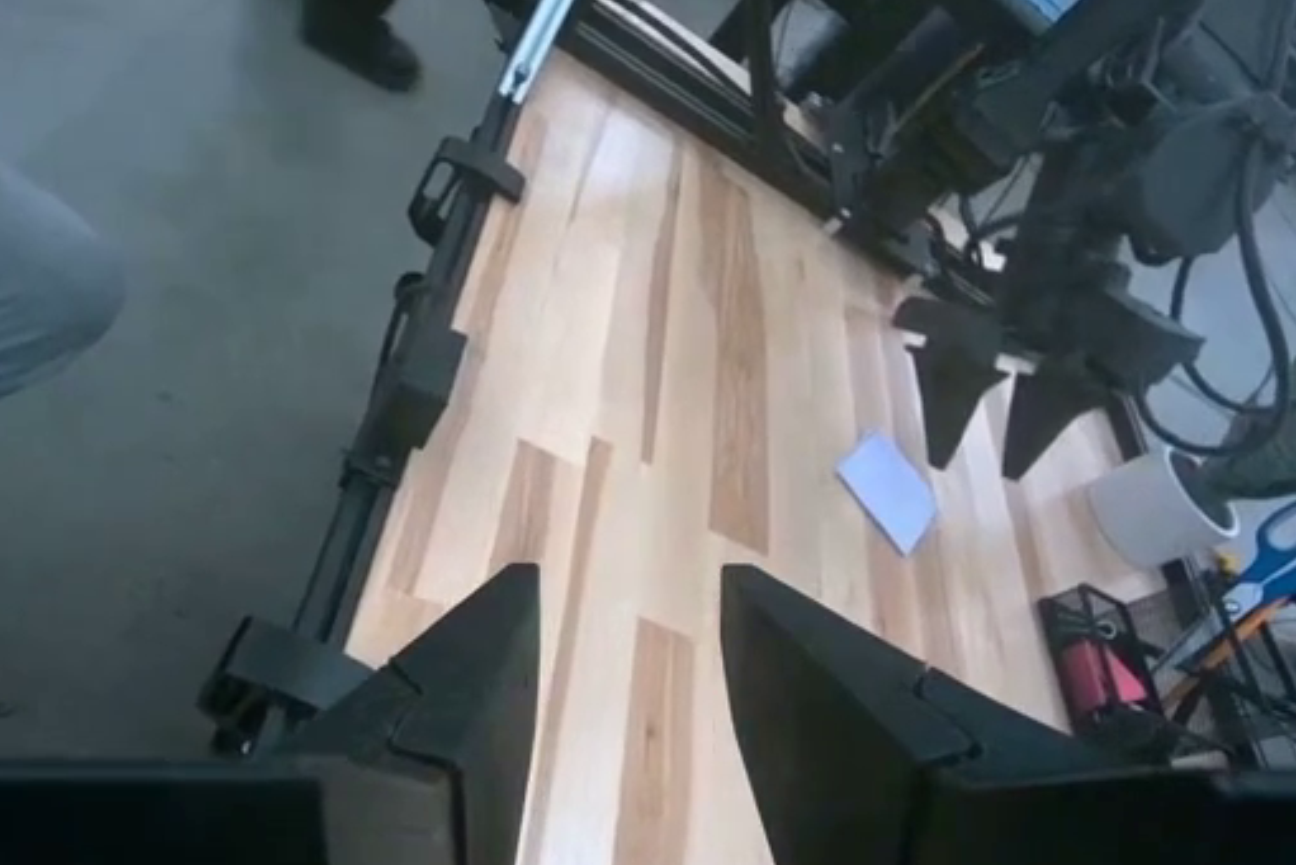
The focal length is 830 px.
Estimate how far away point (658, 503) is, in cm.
48.1
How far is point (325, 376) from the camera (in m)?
1.453
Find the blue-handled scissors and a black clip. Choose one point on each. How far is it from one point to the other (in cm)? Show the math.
Blue-handled scissors: pixel (1287, 572), depth ≈ 57.6 cm
Black clip: pixel (462, 156), depth ≈ 54.0 cm
Difference in the image plane ≈ 64.3 cm
Depth difference = 57.6 - 54.0 = 3.6 cm
Distance = √(difference in the image plane² + depth difference²) = √(64.3² + 3.6²) = 64.4 cm
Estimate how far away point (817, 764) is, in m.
0.076
